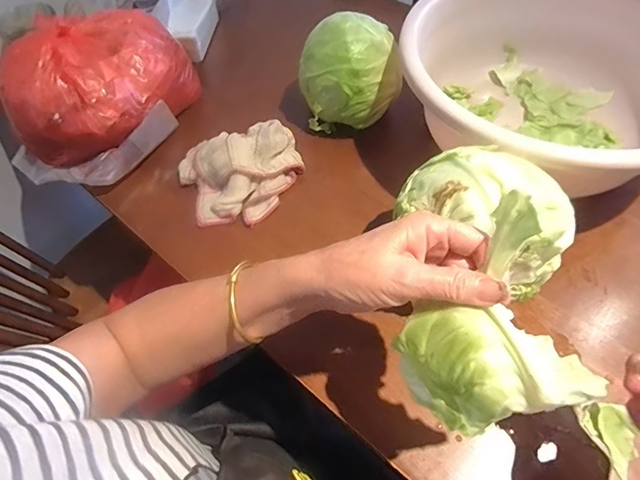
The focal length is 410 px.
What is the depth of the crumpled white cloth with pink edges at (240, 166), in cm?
50.5
